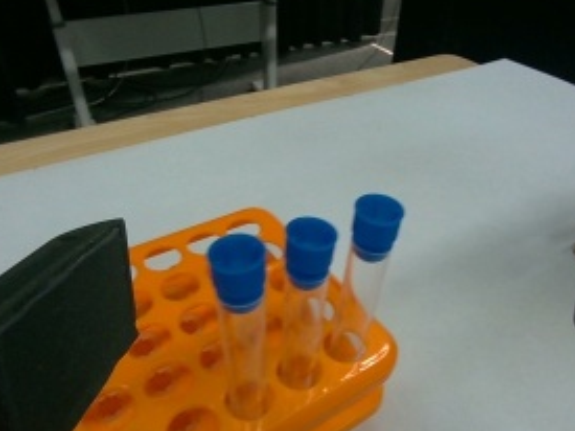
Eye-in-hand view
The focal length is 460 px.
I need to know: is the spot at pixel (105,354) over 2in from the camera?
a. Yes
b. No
a. Yes
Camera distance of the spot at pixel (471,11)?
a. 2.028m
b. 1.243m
b. 1.243m
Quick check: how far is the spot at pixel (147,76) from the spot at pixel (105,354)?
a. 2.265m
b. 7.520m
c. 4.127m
a. 2.265m
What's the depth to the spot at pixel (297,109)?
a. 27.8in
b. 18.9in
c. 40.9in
b. 18.9in
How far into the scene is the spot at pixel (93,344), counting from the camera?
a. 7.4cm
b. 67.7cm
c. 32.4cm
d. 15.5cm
a. 7.4cm
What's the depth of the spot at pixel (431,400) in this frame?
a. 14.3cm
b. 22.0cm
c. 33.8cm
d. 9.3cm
b. 22.0cm
